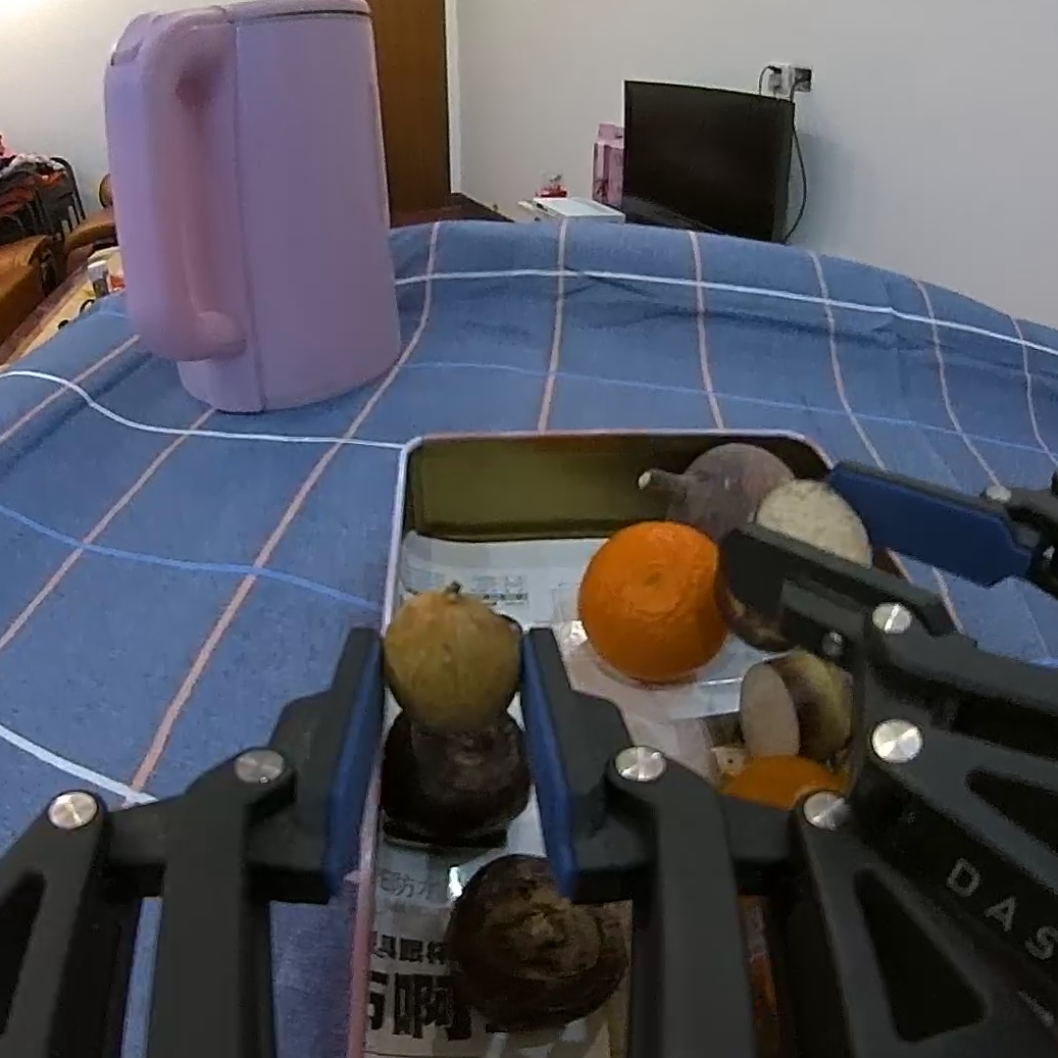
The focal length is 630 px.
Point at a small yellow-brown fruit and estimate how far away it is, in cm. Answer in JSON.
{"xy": [447, 650], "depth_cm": 10.9}
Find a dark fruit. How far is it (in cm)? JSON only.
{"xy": [538, 959], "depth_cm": 9.6}
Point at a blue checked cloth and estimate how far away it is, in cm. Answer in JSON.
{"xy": [96, 576], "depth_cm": 21.6}
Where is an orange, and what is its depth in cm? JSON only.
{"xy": [651, 618], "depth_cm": 16.1}
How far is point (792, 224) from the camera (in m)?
1.442
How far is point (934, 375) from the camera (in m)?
0.318
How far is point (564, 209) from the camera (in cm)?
201.4
